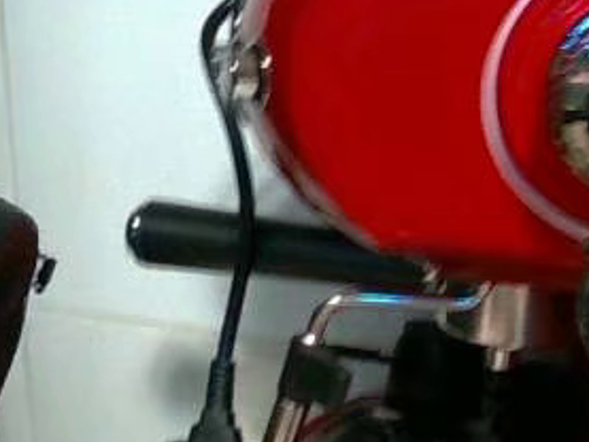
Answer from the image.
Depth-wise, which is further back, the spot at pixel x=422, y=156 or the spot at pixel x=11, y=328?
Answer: spot at pixel x=422, y=156
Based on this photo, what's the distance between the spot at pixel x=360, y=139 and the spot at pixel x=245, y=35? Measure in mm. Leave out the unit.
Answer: 51
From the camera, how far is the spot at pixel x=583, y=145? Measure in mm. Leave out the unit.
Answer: 187
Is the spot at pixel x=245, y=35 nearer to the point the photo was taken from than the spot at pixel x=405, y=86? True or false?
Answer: false
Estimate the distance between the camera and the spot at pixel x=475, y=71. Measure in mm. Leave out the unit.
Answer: 198
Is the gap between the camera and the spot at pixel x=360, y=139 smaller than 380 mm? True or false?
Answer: true
